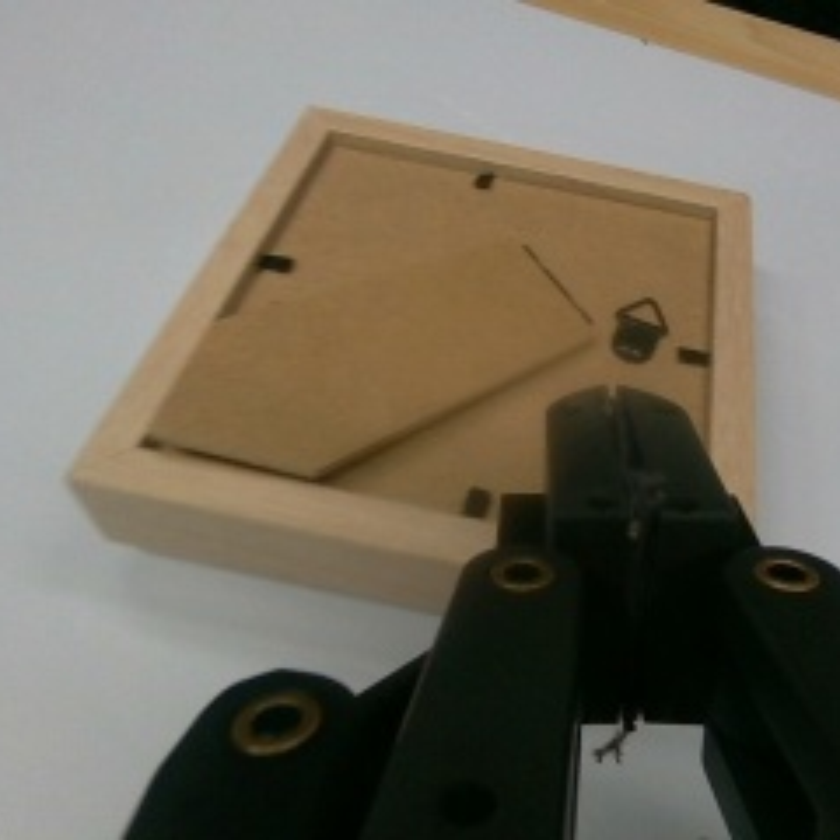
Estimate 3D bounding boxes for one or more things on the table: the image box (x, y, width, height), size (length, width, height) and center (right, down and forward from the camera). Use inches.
1. wooden picture frame: [70, 108, 686, 504], [4.8, 4.7, 1.2], [0.5, -0.6, 7.0] in

